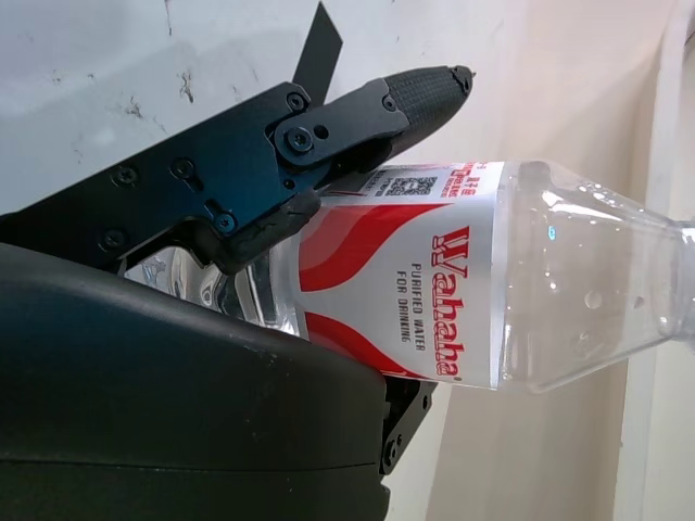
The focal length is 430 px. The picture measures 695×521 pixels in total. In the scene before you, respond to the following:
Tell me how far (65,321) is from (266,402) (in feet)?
0.10

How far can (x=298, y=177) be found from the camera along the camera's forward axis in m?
0.08

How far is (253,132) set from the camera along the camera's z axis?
0.08 metres

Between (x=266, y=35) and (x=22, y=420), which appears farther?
(x=266, y=35)

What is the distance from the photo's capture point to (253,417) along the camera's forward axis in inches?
2.54

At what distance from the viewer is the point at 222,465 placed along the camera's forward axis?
0.06m

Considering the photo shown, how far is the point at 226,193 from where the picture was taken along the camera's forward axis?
75 mm

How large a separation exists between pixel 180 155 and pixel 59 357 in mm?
39

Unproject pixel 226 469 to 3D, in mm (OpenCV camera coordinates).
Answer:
(-19, 30, 61)

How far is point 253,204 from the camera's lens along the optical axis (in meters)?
0.08

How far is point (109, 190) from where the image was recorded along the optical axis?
0.07m

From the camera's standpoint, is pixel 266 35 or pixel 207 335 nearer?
pixel 207 335

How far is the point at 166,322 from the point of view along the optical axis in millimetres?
57

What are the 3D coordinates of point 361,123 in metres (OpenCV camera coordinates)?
(0.001, -0.028, 0.088)

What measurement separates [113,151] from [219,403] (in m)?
0.10

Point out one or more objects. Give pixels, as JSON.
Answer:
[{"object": "label", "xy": [413, 271]}]

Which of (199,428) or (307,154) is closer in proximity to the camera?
(199,428)
